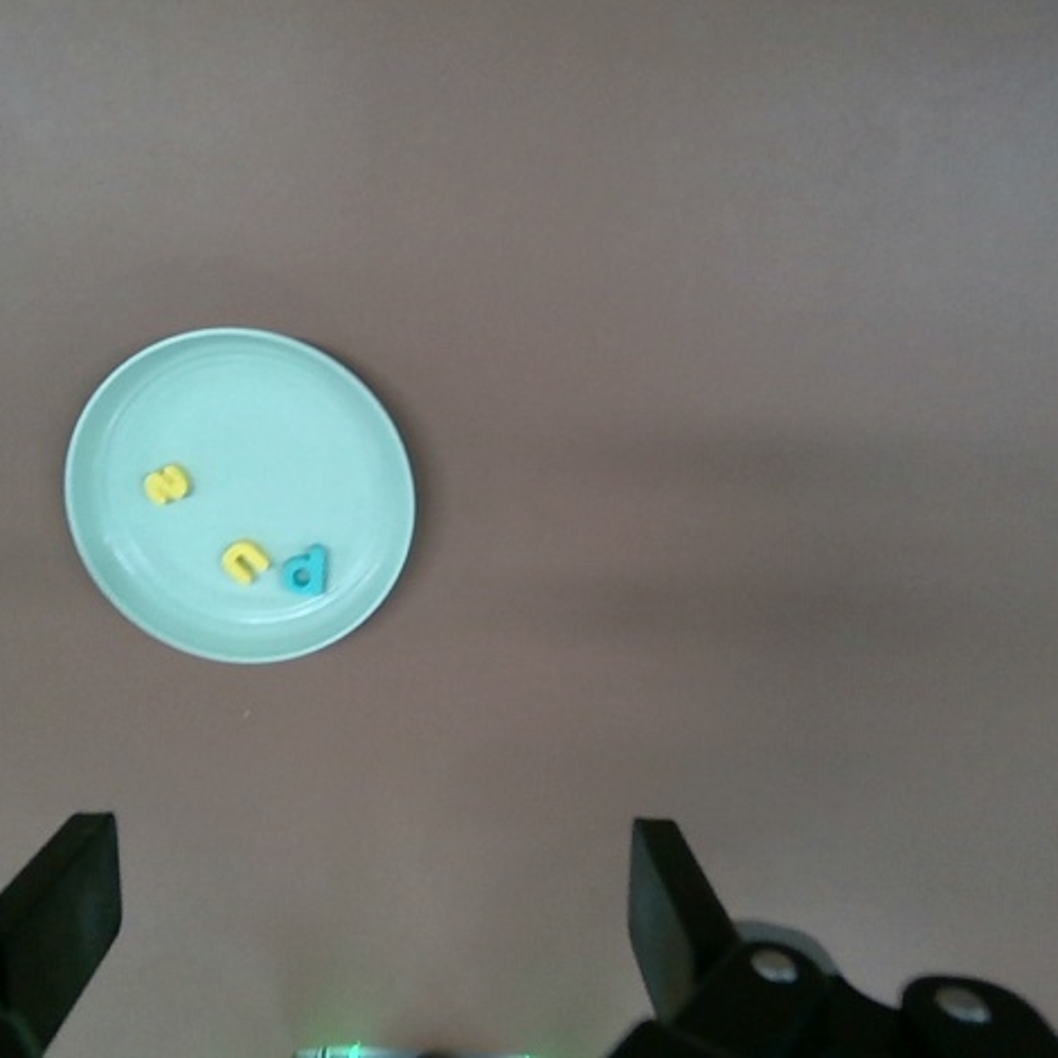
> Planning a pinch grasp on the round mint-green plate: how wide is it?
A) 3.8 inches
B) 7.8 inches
B)
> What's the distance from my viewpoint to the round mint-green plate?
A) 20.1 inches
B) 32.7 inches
A)
